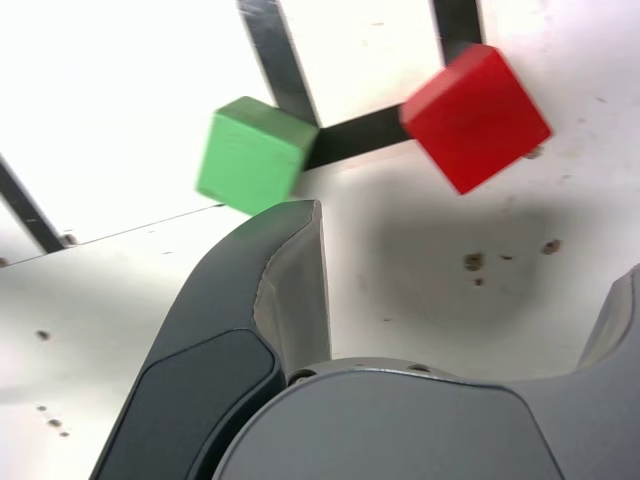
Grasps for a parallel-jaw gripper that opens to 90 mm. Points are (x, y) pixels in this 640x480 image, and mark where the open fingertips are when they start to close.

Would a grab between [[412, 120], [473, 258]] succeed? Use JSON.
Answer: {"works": false, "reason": "finger_hits_object"}

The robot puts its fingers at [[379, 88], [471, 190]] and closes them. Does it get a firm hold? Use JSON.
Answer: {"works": true}

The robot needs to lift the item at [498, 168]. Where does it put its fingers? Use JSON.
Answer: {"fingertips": [[404, 158], [530, 62]]}

